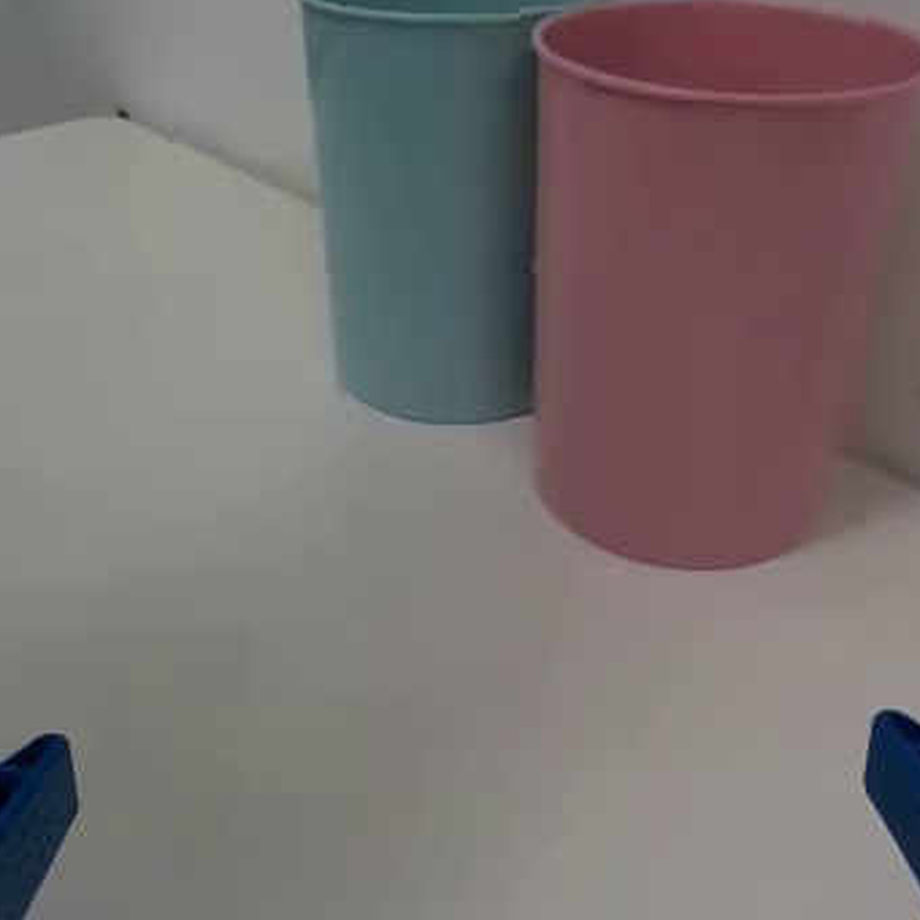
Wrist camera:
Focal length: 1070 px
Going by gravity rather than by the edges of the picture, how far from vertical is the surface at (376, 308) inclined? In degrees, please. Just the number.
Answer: 3
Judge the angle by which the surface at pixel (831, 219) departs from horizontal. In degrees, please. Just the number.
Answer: 87
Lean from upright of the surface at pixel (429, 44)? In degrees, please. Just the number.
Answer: 2
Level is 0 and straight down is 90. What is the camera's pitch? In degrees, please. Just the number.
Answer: 35
